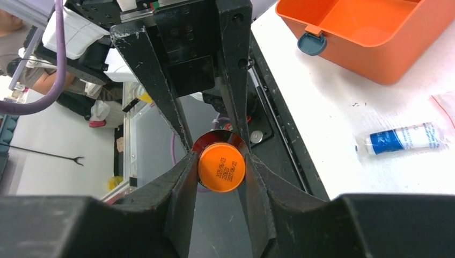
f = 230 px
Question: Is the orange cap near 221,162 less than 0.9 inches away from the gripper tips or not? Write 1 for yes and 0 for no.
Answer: 1

